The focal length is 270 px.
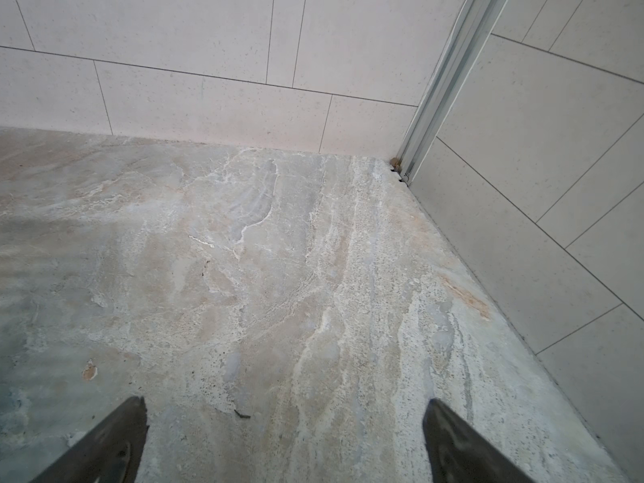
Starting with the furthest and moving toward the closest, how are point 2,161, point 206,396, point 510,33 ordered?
point 510,33 → point 2,161 → point 206,396

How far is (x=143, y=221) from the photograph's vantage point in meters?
0.239

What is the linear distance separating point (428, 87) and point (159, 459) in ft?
1.646

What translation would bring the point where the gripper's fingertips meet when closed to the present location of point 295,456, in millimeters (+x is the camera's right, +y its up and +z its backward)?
(-2, -59, -56)

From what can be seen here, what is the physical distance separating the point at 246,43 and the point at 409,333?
358mm

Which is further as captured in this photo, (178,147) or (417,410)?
(178,147)

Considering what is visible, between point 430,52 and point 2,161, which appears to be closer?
point 2,161

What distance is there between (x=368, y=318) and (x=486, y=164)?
10.19 inches

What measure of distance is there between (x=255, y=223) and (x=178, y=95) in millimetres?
212

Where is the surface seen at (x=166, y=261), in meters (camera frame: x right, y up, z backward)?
(-0.133, -0.016, -0.214)

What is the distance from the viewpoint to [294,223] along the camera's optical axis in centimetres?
28.9

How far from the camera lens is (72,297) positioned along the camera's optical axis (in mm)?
171

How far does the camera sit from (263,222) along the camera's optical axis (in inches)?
10.95

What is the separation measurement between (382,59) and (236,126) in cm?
22.1

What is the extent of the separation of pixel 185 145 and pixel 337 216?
0.747 ft

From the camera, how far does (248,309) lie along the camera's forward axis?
0.203 metres

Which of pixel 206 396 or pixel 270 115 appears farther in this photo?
pixel 270 115

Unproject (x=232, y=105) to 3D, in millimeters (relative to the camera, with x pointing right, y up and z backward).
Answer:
(-127, 176, -369)

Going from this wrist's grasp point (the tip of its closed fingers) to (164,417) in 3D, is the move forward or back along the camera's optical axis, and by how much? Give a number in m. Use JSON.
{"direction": "forward", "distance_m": 0.050}

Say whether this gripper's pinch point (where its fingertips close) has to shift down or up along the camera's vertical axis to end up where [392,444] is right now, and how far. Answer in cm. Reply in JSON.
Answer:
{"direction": "down", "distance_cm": 6.1}

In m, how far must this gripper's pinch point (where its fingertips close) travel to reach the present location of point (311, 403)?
0.089

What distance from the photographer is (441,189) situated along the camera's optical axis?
0.426 m

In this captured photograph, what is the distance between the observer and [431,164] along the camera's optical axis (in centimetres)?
44.1

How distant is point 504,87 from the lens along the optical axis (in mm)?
349

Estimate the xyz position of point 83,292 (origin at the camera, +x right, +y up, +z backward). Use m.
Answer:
(-0.175, -0.034, -0.176)

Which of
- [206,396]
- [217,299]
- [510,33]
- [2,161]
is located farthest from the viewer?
[510,33]

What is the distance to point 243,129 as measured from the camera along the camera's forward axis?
0.393m
